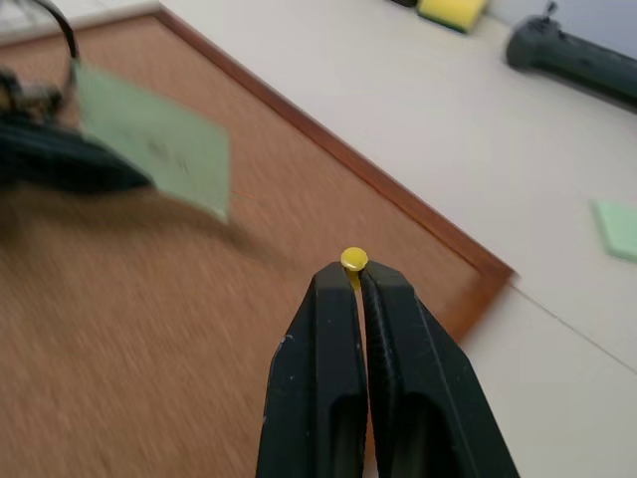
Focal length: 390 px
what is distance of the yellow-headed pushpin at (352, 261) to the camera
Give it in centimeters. 9.8 centimeters
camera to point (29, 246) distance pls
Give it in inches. 8.0 inches
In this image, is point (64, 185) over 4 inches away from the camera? Yes
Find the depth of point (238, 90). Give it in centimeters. 31.3 centimeters
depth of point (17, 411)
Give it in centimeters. 15.9 centimeters
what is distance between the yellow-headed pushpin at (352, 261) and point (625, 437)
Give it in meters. 0.213 meters
